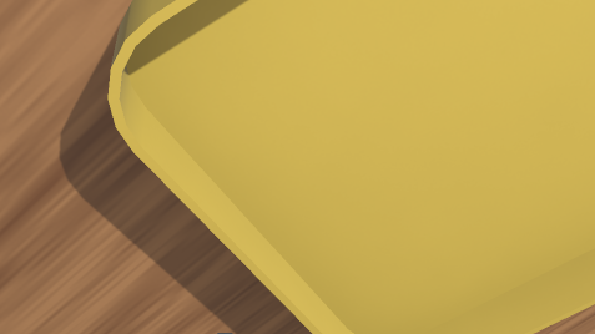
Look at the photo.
How far is it from the point at (x=336, y=264) over to the tray seen at (x=432, y=128), in m? 0.050 m
What distance is the point at (x=285, y=292) from the camera at, in m? 0.161 m
depth of the tray seen at (x=432, y=128)
(in m) 0.156 m
Tell me which of the point at (x=155, y=36) and the point at (x=266, y=182) is more distant from the lens. the point at (x=266, y=182)
Does the point at (x=336, y=264) fall at a range of less than 0.09 m from the camera? nope
